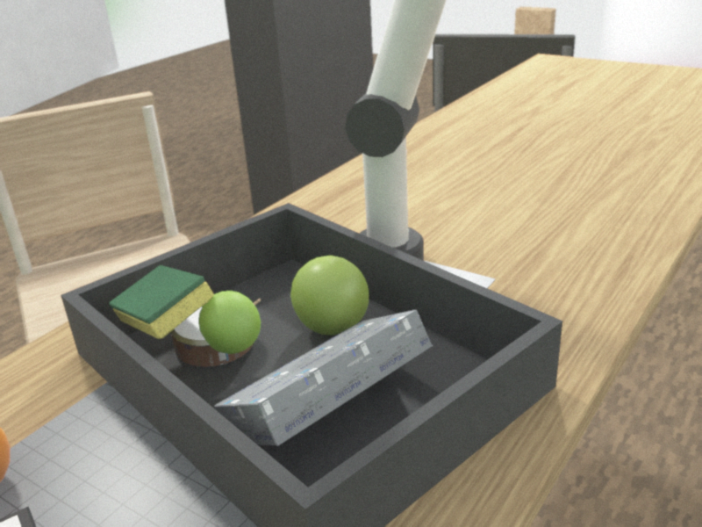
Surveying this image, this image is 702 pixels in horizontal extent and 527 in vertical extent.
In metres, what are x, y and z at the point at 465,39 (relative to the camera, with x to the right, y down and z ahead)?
(0.347, -0.677, 2.150)

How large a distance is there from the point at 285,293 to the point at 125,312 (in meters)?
0.21

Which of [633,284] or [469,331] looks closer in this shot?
[469,331]

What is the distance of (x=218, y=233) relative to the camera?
0.84m

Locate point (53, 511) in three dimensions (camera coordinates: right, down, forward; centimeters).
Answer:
(-24.1, 20.1, 57.4)

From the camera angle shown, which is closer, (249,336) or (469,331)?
(249,336)

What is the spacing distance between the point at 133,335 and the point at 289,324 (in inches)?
6.82

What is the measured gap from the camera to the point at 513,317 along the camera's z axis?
0.66 metres

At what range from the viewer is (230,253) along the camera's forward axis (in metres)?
0.85

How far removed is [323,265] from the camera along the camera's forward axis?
0.73 m

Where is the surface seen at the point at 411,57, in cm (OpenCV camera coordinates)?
(6.4, -21.6, 74.5)

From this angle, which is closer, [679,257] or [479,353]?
[479,353]

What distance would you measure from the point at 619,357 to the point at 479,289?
6.39 inches

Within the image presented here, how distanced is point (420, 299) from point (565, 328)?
6.19 inches

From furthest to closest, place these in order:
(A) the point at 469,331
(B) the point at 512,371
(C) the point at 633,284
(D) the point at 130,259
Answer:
(D) the point at 130,259 → (C) the point at 633,284 → (A) the point at 469,331 → (B) the point at 512,371

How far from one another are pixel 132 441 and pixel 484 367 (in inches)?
12.66

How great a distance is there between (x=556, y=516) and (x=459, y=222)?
93.4 cm

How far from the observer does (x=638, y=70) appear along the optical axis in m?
1.62

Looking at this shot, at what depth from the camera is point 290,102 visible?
2733 mm

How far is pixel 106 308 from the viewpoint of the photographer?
0.76 m

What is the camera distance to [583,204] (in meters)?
1.02

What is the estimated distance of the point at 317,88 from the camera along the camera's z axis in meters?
2.85

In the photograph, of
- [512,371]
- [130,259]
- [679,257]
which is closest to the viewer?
[512,371]
